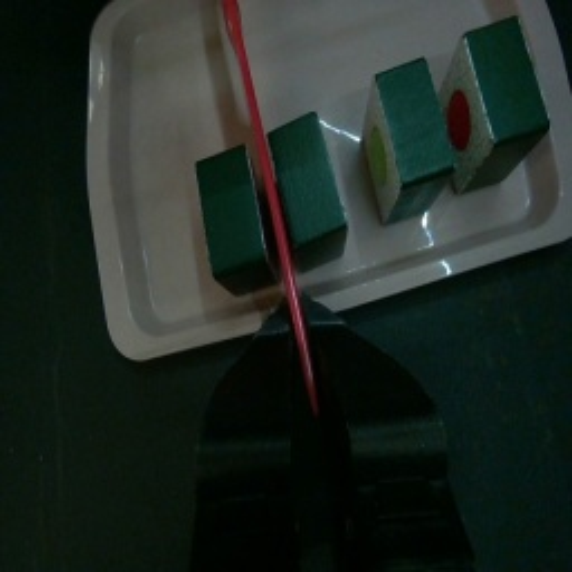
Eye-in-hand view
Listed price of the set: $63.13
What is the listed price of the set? $63.13
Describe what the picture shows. In dim light, a black gripper with a long red utensil points over a pale tray that has green blocks on it.
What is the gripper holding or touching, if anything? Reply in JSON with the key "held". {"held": "long thin red utensil"}
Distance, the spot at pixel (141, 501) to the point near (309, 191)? About 13.1 centimeters, straight-line.
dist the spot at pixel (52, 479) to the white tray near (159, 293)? 8.3 centimeters or so.
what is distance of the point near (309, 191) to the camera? 13.5 centimeters.
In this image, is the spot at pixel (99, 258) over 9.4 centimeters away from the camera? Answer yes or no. yes
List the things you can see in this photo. A white tray, four green-sided blocks, a long thin red stick-like object and a black gripper.
